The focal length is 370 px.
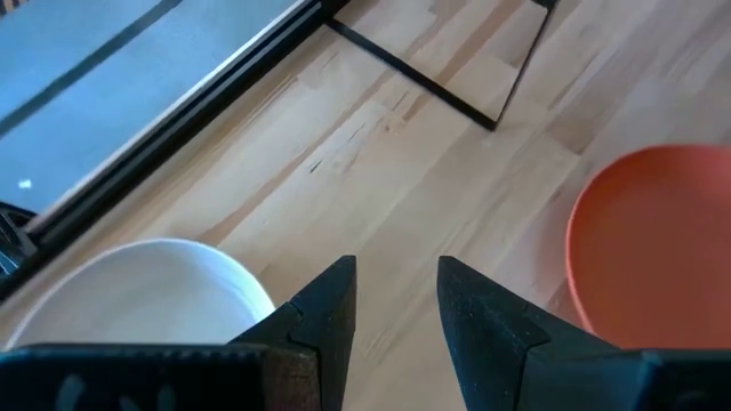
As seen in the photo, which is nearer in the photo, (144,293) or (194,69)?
(144,293)

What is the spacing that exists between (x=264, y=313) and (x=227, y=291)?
0.041m

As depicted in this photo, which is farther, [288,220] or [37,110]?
[37,110]

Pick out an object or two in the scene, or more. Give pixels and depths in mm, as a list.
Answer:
- cream plate [126,298]: 289 mm

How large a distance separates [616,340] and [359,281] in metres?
0.186

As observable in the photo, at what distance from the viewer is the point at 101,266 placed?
0.276 metres

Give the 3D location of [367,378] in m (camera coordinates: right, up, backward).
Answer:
(0.000, -0.121, -0.263)

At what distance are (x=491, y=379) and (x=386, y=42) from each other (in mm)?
357

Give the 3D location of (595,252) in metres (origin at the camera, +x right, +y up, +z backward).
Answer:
(0.171, -0.033, -0.275)

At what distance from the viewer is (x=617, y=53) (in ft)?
1.155

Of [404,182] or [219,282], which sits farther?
[404,182]

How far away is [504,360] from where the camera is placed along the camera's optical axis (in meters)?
0.066

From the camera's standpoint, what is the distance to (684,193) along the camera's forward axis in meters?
0.290

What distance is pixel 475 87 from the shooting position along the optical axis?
345 millimetres

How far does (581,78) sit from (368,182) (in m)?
0.226

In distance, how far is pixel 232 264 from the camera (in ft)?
0.874

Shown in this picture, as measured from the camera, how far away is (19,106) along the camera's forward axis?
1454mm

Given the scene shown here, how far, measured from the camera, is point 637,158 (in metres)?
0.282
